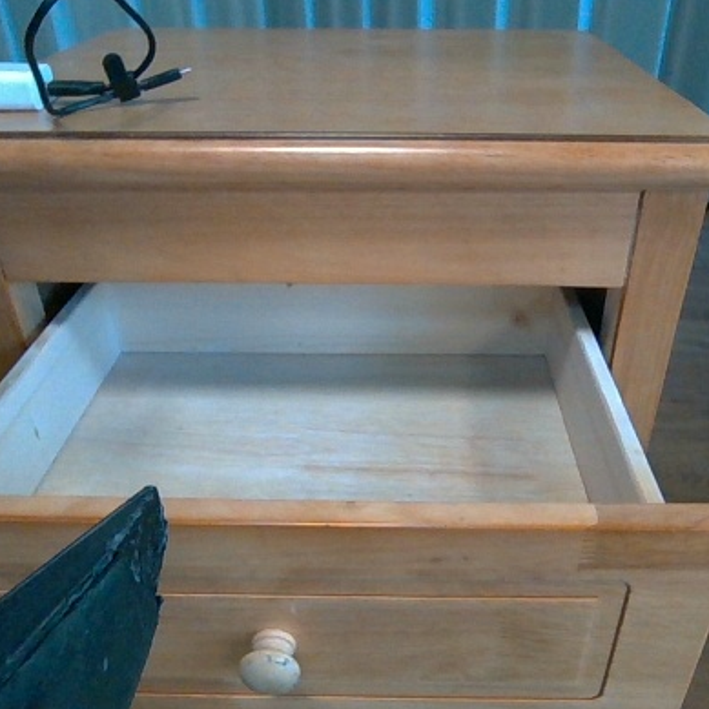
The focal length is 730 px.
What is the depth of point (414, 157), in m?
0.382
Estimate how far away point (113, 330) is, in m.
0.538
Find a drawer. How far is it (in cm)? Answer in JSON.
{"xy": [401, 474], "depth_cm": 44.8}
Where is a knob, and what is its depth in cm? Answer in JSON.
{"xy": [268, 669], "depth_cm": 28.9}
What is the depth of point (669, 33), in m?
1.417
